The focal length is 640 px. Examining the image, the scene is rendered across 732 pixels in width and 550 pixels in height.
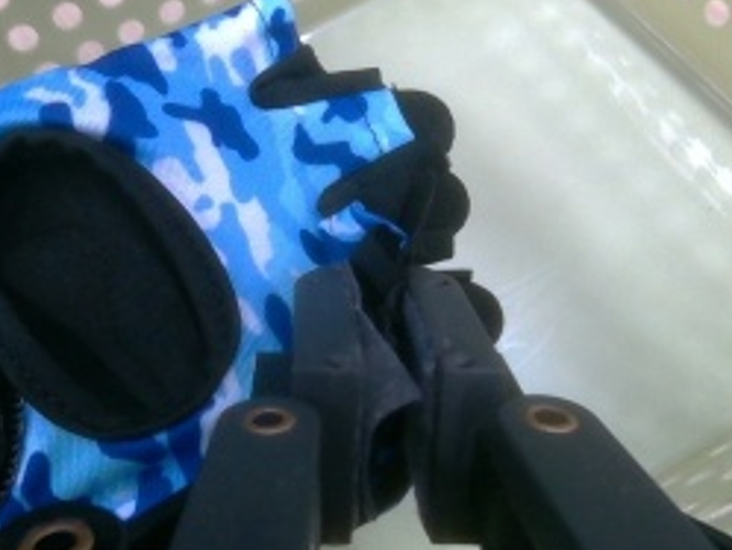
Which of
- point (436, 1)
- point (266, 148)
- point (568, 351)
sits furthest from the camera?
point (436, 1)

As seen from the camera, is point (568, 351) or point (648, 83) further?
point (648, 83)

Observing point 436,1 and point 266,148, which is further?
point 436,1

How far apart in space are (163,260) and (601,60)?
0.199 m

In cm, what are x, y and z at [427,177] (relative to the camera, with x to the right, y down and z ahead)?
(0.9, -1.5, 10.1)

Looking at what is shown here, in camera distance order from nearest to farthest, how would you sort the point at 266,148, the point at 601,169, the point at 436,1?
the point at 266,148 < the point at 601,169 < the point at 436,1

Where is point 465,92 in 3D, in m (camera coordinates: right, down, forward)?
(0.035, -0.066, 0.233)

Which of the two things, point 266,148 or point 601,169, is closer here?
point 266,148

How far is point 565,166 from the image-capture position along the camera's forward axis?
0.220 metres

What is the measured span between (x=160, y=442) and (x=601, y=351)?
0.146 metres

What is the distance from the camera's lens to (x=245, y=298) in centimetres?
9.3

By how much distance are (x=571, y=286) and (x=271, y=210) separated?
0.435 ft

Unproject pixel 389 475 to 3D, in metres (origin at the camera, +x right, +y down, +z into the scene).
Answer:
(0.003, 0.027, 0.087)

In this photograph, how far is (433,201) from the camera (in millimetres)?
103

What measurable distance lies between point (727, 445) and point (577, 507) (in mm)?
150

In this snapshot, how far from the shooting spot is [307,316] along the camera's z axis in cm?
8.3

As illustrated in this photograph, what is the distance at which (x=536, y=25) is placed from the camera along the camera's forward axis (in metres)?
0.243

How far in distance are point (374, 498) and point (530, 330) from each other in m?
0.124

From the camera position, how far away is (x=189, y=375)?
3.41 inches

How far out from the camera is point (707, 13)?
217 mm

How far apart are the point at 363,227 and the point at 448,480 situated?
0.040 m

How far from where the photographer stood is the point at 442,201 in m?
0.105

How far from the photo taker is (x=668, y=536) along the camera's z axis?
54 mm
